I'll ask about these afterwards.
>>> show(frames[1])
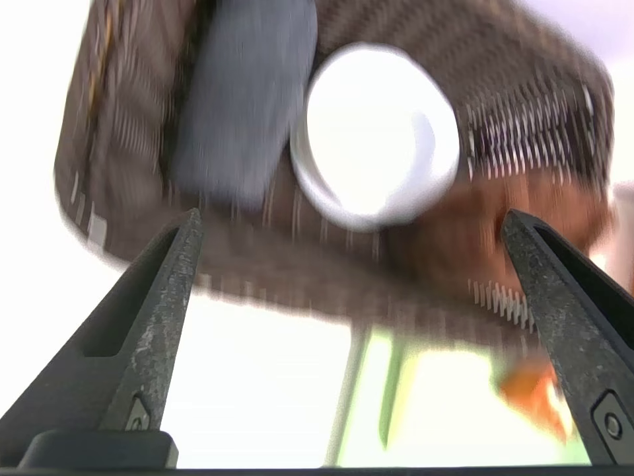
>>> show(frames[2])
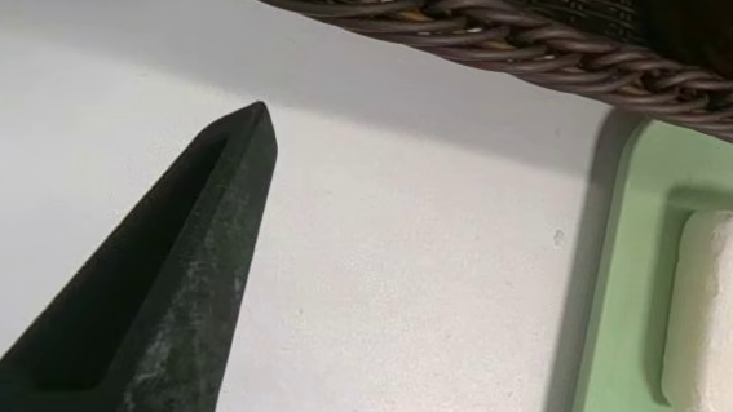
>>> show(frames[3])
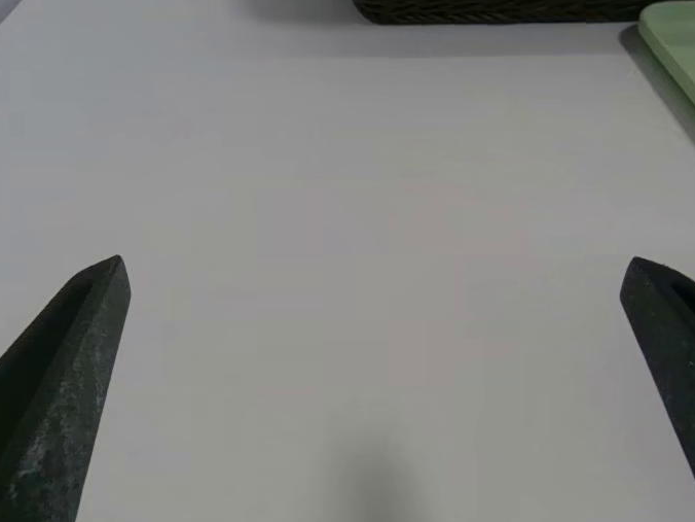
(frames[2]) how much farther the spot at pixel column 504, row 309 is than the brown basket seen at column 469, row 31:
11 cm
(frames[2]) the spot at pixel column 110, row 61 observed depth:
28 cm
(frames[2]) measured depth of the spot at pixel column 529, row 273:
31 cm
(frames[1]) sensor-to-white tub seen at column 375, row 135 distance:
28 cm
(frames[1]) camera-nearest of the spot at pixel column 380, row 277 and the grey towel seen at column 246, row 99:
the grey towel seen at column 246, row 99
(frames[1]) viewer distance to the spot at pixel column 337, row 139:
26 cm
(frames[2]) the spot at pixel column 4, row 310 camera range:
27 cm
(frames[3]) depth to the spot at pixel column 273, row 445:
21 cm
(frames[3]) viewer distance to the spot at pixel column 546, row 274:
26 cm
